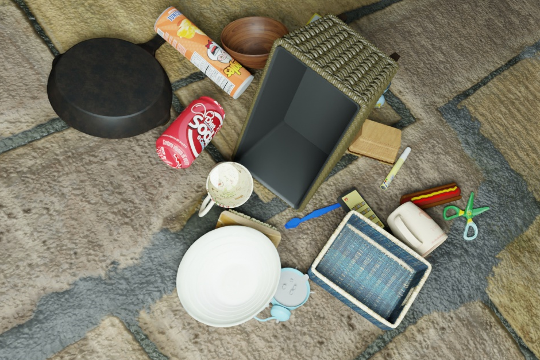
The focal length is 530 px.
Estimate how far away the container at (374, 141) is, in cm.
114.3
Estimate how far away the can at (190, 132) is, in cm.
100.3
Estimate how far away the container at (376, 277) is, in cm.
97.3
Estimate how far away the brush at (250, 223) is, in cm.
96.5
